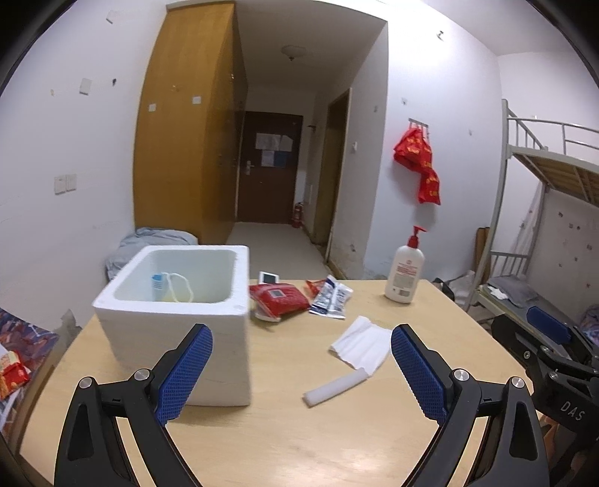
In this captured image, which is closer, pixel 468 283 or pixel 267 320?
pixel 267 320

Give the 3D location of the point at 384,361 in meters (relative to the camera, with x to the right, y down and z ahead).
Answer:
(0.147, 0.178, 0.362)

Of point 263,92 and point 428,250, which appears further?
point 263,92

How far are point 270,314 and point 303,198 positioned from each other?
391.7 cm

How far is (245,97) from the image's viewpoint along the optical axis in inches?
123.86

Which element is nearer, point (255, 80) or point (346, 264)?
point (346, 264)

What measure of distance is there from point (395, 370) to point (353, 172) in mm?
1979

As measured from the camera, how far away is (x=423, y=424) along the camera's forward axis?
233mm

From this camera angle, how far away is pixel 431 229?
180.7 cm

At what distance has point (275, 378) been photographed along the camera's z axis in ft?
1.033

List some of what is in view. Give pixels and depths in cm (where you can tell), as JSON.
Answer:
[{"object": "white foam stick", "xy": [335, 387], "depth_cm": 30.2}, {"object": "folded white cloth", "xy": [361, 345], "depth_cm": 39.3}, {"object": "white foam box", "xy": [180, 318], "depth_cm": 18.6}, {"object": "white pump bottle", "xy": [406, 270], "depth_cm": 52.4}, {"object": "silver-blue pouch", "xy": [336, 299], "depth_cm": 51.7}, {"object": "looped cord", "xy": [170, 287]}]

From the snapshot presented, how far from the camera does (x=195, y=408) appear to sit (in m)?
0.239

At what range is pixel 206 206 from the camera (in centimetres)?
173.6

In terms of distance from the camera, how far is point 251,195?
3977 millimetres

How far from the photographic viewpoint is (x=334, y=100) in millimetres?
2369

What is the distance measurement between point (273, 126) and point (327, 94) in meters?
1.205

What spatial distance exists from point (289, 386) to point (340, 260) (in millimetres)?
2073

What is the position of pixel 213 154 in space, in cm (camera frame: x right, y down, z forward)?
(-74.1, -89.9, 170.2)
